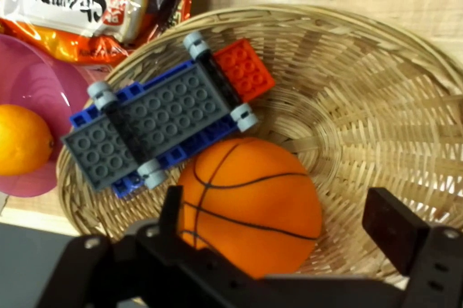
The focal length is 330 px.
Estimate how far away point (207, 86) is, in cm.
17.5
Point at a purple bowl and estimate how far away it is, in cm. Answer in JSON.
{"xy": [23, 59], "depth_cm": 25.6}
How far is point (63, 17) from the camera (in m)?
0.214
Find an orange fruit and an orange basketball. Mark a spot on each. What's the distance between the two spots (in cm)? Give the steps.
Orange fruit: pixel (8, 139), depth ≈ 24.2 cm
Orange basketball: pixel (254, 197), depth ≈ 16.1 cm
Gap in the image plane ≈ 17.3 cm
Depth gap = 24.2 - 16.1 = 8.1 cm
Total distance = √(gap in the image plane² + depth gap²) = √(17.3² + 8.1²) = 19.1 cm
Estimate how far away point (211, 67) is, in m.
0.175
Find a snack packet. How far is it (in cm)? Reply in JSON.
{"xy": [83, 40], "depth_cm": 21.5}
